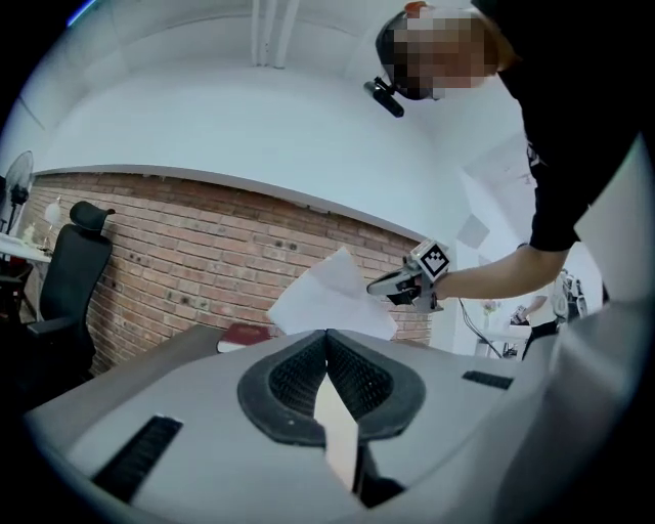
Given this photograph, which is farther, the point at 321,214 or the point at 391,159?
the point at 391,159

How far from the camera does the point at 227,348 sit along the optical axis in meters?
0.409

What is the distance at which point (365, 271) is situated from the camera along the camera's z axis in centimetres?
88.1

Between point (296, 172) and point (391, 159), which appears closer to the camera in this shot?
point (296, 172)

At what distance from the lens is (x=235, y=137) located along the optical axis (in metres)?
0.623

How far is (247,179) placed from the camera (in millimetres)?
618

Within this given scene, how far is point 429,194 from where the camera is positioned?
40.21 inches

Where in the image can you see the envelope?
[337,431]

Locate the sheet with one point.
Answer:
(329, 298)

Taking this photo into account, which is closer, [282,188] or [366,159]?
[282,188]

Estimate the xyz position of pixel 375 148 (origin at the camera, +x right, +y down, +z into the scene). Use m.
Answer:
(0.333, -0.756, 0.914)

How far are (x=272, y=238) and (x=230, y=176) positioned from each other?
362 mm

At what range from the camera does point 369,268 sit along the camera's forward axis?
0.893 metres

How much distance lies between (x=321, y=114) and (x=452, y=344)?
1812 mm

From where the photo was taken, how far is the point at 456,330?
0.812 meters

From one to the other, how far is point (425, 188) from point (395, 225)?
1.727 ft

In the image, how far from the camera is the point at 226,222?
2.248 ft

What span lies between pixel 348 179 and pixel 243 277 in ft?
2.428

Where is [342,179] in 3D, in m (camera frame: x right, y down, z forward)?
(0.082, -0.419, 0.772)
